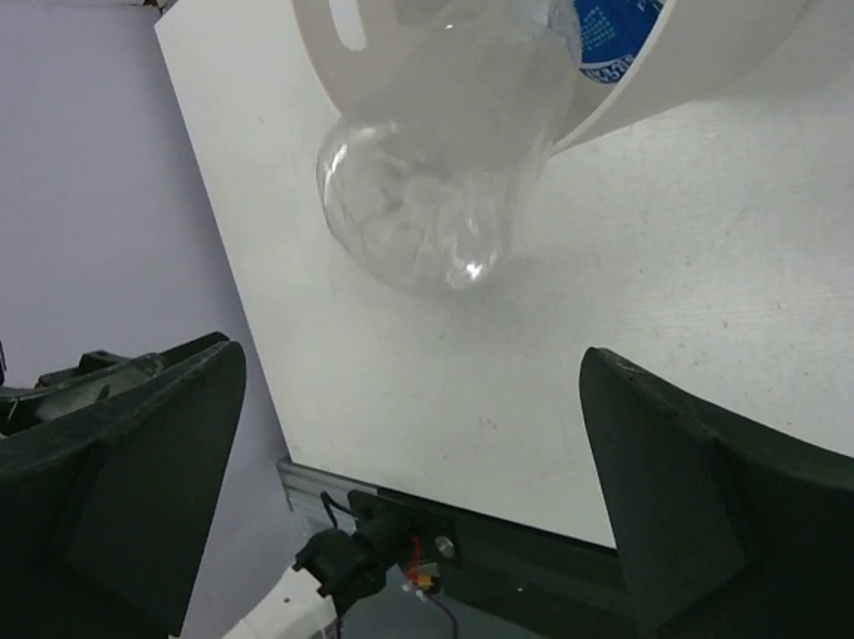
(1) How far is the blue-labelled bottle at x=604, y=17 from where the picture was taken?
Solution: 33.5 centimeters
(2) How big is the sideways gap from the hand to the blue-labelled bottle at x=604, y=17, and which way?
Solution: 10.8 centimeters to the right
